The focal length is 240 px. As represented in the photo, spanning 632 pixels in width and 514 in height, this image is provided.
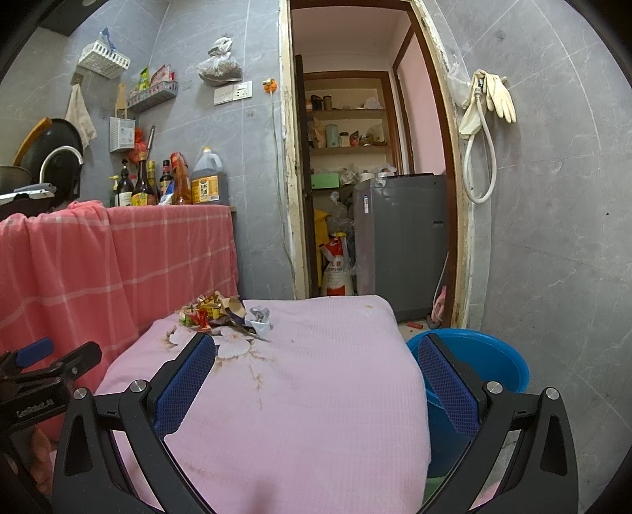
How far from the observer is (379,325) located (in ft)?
1.21

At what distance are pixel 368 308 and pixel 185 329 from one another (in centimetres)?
33.2

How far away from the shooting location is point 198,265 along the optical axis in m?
0.61

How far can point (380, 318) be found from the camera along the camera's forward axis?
0.39 meters

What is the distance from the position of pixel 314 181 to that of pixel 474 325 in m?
1.57

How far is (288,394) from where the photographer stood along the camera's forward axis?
0.23 metres

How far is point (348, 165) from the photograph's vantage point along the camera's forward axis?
208.8 cm

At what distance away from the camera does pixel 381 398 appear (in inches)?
8.44

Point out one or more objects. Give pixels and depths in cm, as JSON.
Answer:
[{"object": "grey appliance", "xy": [399, 241], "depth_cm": 126.3}]

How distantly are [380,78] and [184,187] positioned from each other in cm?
212.9

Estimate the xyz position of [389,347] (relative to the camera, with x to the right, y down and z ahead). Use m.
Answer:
(0.103, 0.112, 0.302)

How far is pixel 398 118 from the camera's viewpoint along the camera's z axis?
1.81 m

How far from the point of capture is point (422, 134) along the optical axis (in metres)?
1.50

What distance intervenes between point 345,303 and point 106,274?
17.46 inches

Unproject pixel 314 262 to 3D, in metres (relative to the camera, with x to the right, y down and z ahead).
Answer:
(0.007, -0.008, 1.786)

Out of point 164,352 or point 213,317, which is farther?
point 213,317

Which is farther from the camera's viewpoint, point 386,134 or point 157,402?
point 386,134

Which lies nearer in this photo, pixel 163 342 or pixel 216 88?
pixel 163 342
